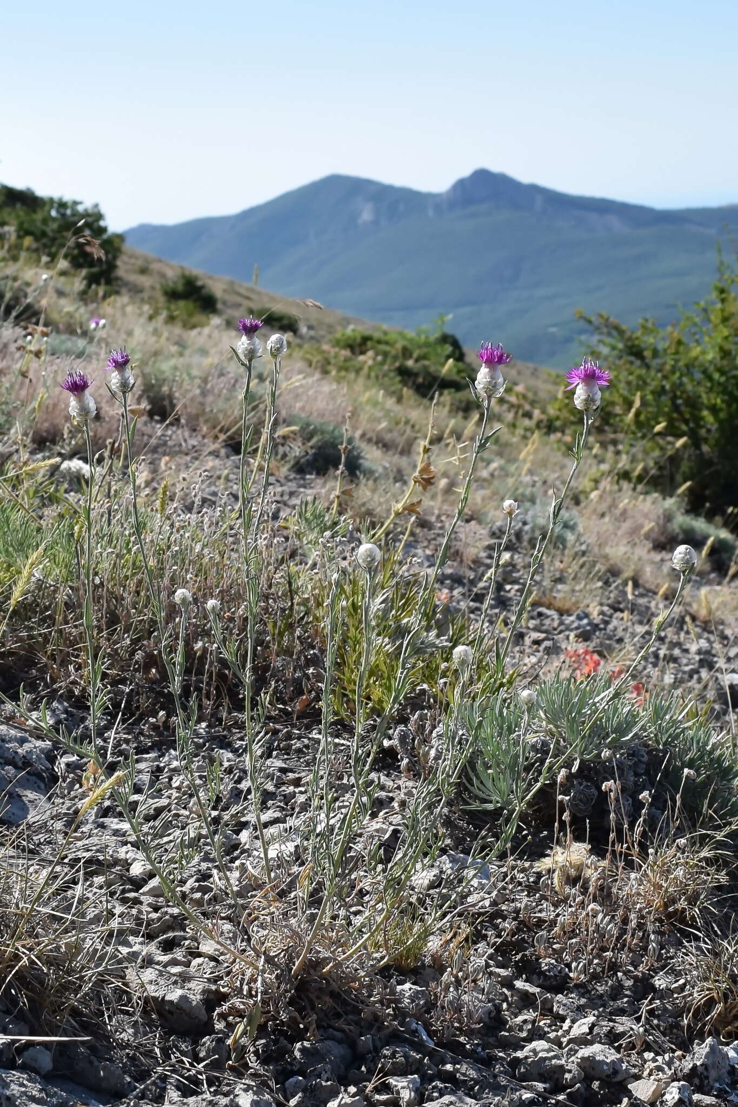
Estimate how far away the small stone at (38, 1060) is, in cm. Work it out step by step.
Edges: (18, 1061), (53, 1061)
Real size ≈ 2.1 cm
Size in pixels = 53 − 18 = 35 px
Focal length ≈ 2480 px
Distance from the camera = focal length × real size ÷ size in pixels = 2480 × 2.1 ÷ 35 = 148.8 cm
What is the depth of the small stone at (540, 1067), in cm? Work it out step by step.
Edges: (517, 1065), (565, 1065)
Real size ≈ 3.1 cm
Size in pixels = 565 − 517 = 48 px
Distance from the camera = focal length × real size ÷ size in pixels = 2480 × 3.1 ÷ 48 = 160.2 cm
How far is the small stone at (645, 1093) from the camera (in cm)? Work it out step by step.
Edges: (627, 1087), (663, 1087)
Real size ≈ 2.3 cm
Size in pixels = 663 − 627 = 36 px
Distance from the camera = focal length × real size ÷ size in pixels = 2480 × 2.3 ÷ 36 = 158.4 cm
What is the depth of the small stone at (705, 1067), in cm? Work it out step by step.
Edges: (710, 1037), (710, 1091)
Real size ≈ 3.5 cm
Size in pixels = 1091 − 1037 = 54 px
Distance from the camera = focal length × real size ÷ size in pixels = 2480 × 3.5 ÷ 54 = 160.7 cm
